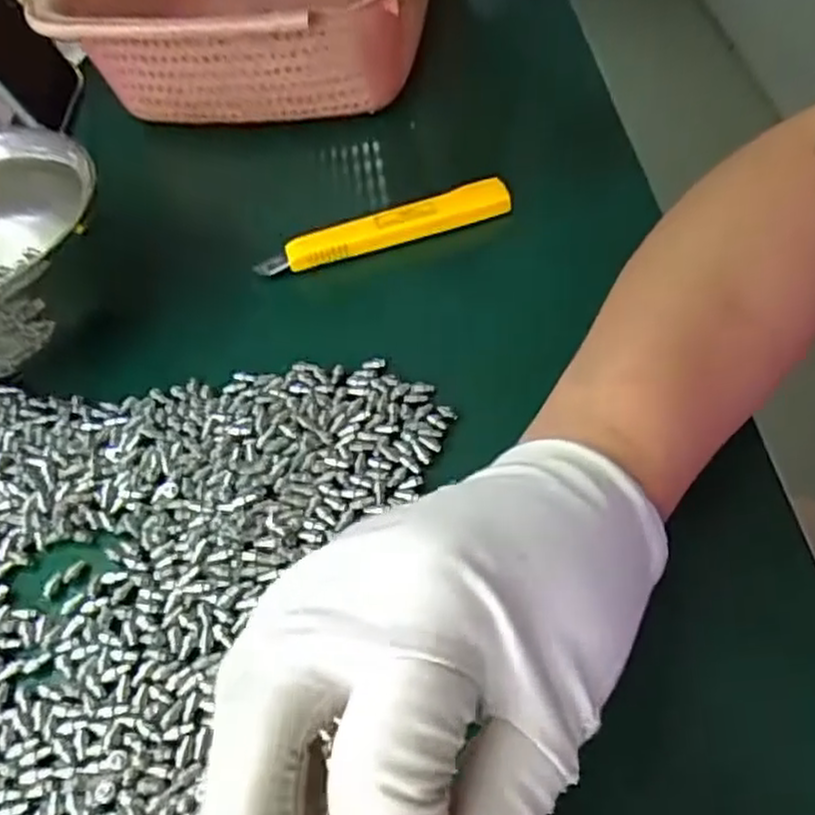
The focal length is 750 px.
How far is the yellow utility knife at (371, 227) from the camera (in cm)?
37.1
